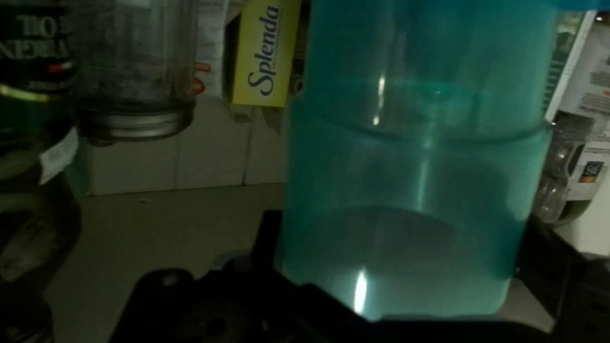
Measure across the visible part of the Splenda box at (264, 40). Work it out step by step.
Real span ≈ 4.8 cm
Endpoints: (238, 38), (295, 44)
Apparent span = √((295 − 238)² + (44 − 38)²) = 57 px
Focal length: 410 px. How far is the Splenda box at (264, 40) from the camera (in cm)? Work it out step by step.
Distance from the camera = focal length × real span ÷ apparent span = 410 × 4.8 ÷ 57 = 34.5 cm
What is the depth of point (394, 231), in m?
0.13
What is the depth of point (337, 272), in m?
0.13
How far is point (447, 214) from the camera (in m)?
0.13
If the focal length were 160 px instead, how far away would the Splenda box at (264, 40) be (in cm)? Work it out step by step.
Distance from the camera = focal length × real span ÷ apparent span = 160 × 4.8 ÷ 57 = 13.5 cm
